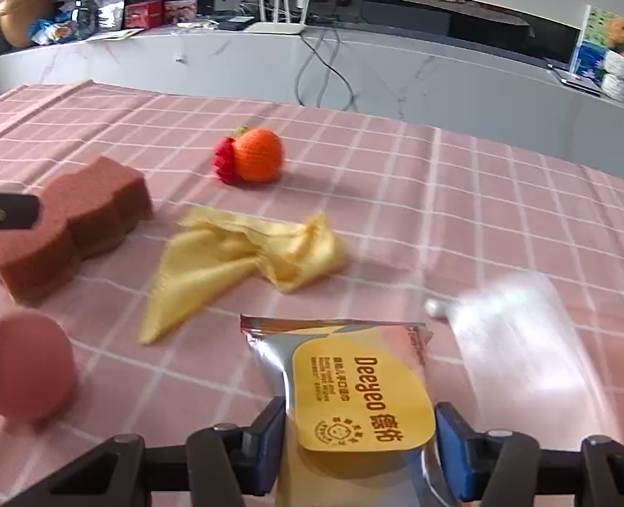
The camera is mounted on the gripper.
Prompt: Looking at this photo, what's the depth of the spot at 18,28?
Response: 1.68 m.

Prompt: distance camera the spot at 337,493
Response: 0.11 m.

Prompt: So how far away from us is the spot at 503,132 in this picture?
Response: 1.34 m.

